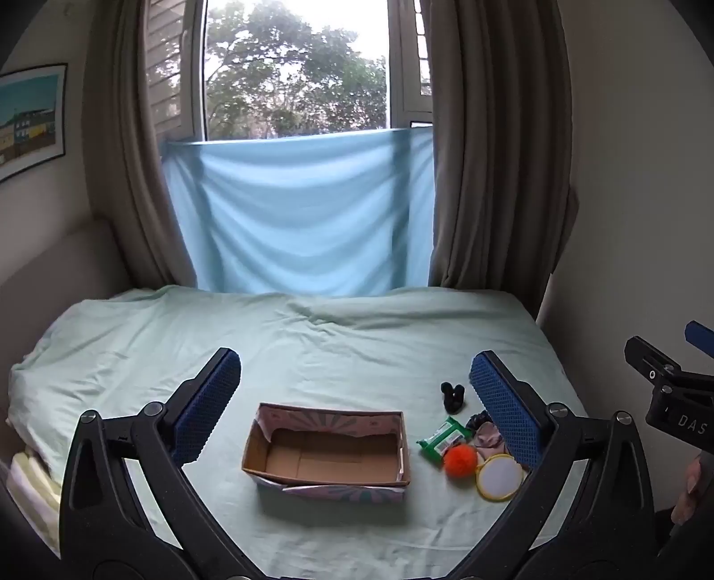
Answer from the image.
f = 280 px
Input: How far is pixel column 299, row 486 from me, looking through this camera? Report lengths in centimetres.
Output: I'd say 38.0 centimetres.
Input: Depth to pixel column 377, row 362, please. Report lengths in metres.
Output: Estimated at 0.823 metres.
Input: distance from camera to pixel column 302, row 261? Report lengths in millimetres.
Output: Roughly 1218 millimetres from the viewpoint.
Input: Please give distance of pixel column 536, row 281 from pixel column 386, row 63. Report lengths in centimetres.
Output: Looks like 114.4 centimetres.
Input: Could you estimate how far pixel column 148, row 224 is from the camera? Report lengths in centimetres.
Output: Its depth is about 97.3 centimetres.
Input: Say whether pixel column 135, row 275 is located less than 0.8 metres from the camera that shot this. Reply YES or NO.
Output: NO
